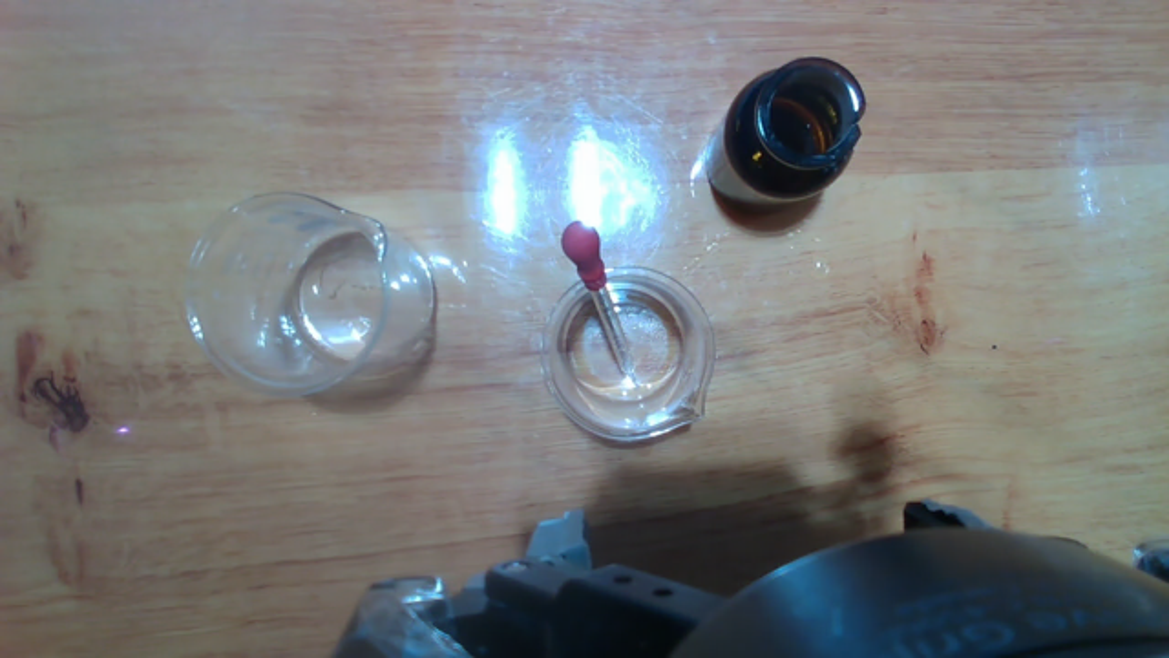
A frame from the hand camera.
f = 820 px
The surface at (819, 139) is 0.090 metres above the table.
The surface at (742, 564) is 0.000 metres above the table.
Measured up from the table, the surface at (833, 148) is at 0.100 metres.
